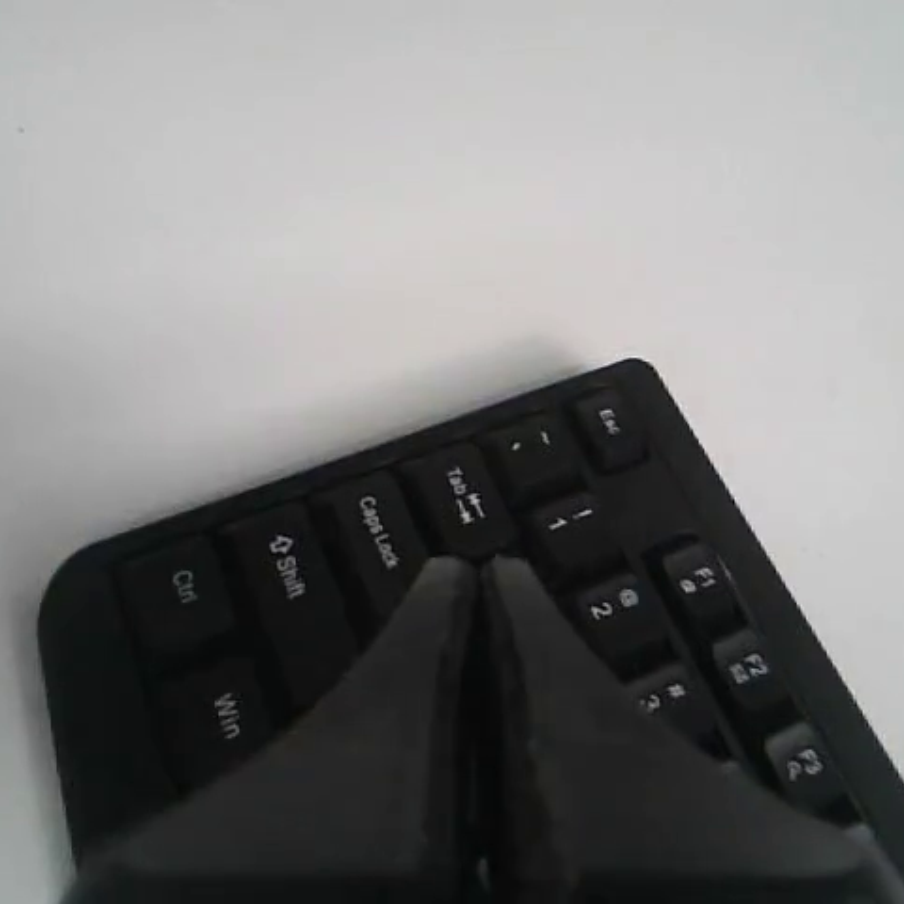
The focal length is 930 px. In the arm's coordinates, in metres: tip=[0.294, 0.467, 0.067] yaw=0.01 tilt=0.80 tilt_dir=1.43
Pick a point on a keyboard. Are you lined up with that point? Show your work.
Keyboard: at (194, 629)
Where the gripper would land if lowered straight down: (403, 738)
Error right in the picture: about -0.042 m
Error up in the picture: about 0.016 m
Picture right, in the arm's axes = (cos(yaw), sin(yaw)) = (cos(0.01), sin(0.01)) = (1.000, 0.010)
Picture up, in the arm's axes = (-sin(yaw), cos(yaw)) = (-0.010, 1.000)
Move = error right * picture right + error up * picture up = -0.042 * (1.000, 0.010) + 0.016 * (-0.010, 1.000) = (-0.042, 0.016) m
Target = tip + move = (0.294, 0.467) + (-0.042, 0.016) = (0.252, 0.483) m
Length of the move = sqrt((-0.042)^2 + 0.016^2) = 0.045 m
Lined up (within 0.02 m)? 0.045 >= 0.02, so no
